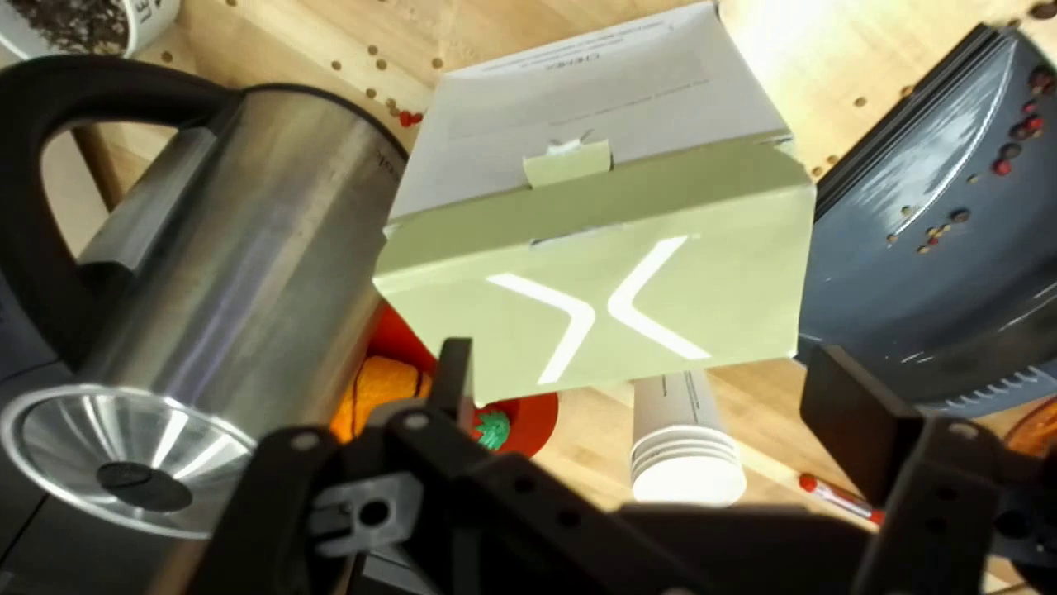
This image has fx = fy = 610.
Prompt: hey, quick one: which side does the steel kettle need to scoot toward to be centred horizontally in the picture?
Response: Right.

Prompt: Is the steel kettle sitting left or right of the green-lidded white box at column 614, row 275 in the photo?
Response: Left.

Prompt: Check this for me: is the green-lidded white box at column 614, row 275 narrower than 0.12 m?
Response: No.

